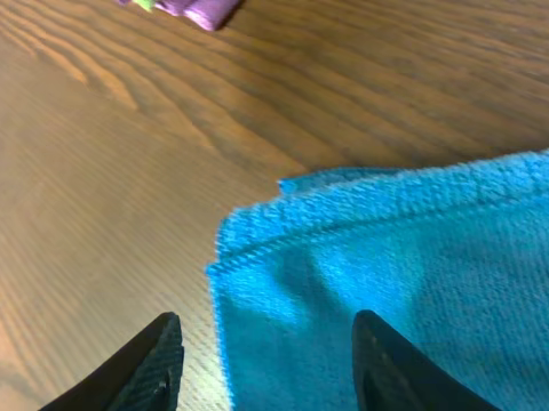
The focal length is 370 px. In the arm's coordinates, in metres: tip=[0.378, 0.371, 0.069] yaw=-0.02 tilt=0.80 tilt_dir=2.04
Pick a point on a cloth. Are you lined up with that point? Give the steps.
Cloth: pixel (477, 249)
Spot straight below the gripper: (292, 333)
Error right in the picture ≈ 0.054 m
Error up in the picture ≈ 0.025 m
Picture right, in the arm's axes = (cos(yaw), sin(yaw)) = (cos(-0.02), sin(-0.02)) = (1.000, -0.020)
Picture up, in the arm's axes = (-sin(yaw), cos(yaw)) = (0.020, 1.000)
Move = error right × picture right + error up × picture up = 0.054 × (1.000, -0.020) + 0.025 × (0.020, 1.000) = (0.054, 0.024) m
Goal = tip + move = (0.378, 0.371) + (0.054, 0.024) = (0.432, 0.395) m
Distance to move = √(0.054² + 0.024²) = 0.059 m
Lined up (within 0.02 m)? 0.059 ≥ 0.02, so no
